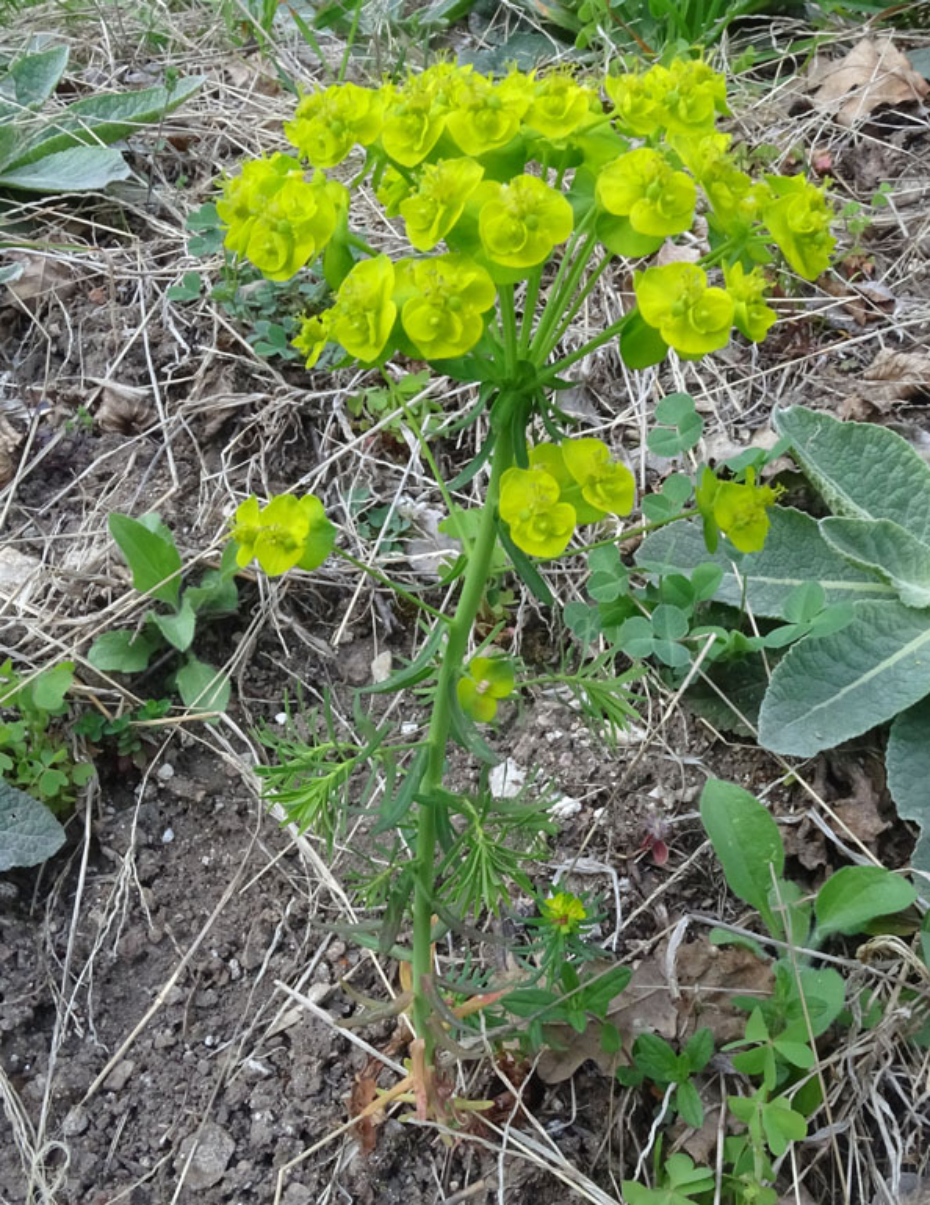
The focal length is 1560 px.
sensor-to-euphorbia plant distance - 29 cm
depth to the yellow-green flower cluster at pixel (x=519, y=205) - 27 cm
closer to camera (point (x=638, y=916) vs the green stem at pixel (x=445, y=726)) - the green stem at pixel (x=445, y=726)
